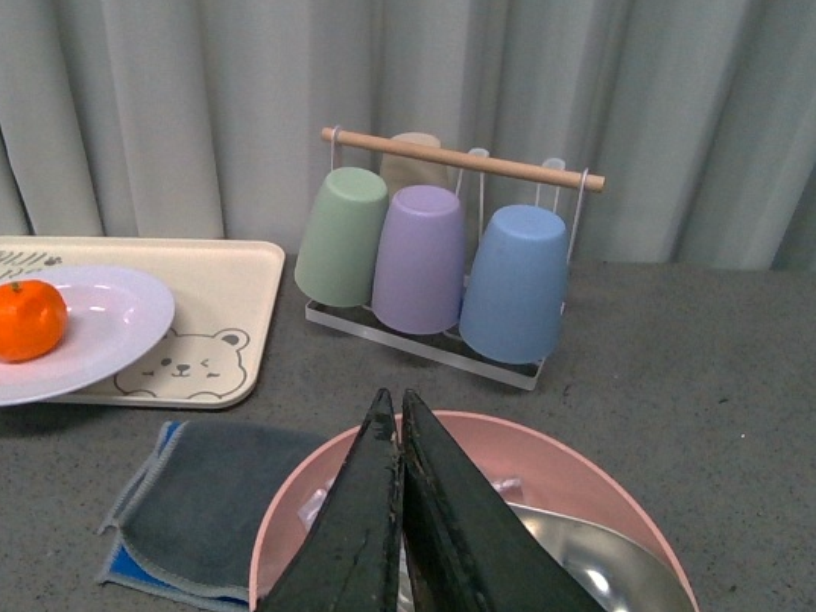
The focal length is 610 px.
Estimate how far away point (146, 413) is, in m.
0.503
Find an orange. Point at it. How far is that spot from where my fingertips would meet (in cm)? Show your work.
Where the fingertips would meet: pixel (378, 404), depth ≈ 10.0 cm
Orange: pixel (20, 315), depth ≈ 51.7 cm
Ahead = object depth − fingertip depth = 51.7 − 10.0 = 41.7 cm
Right of the fingertips ≈ -27.4 cm
Down from the fingertips ≈ 1.7 cm
Total distance = √(ahead² + right² + down²) = √(41.7² + (-27.4)² + 1.7²) = 49.9 cm
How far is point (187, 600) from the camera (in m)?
0.361
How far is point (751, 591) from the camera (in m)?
0.369
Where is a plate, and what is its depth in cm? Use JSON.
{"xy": [122, 307], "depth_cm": 60.6}
